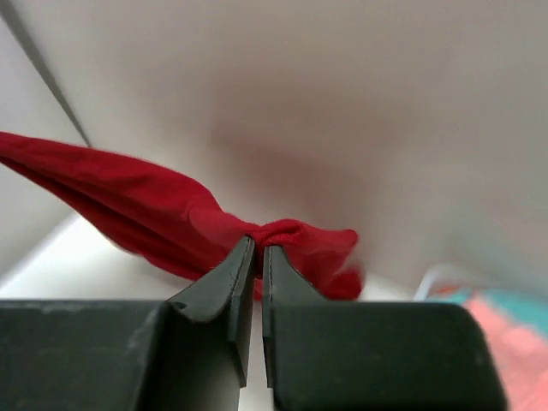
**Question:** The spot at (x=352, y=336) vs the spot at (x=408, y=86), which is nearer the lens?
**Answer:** The spot at (x=352, y=336).

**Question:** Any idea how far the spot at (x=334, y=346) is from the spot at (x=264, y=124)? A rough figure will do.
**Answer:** About 49 centimeters.

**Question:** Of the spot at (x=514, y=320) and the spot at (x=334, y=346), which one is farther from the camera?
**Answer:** The spot at (x=514, y=320).

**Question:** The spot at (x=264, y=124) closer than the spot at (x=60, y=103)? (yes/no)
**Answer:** Yes.

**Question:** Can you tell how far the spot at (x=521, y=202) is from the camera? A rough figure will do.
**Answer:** About 39 centimeters.

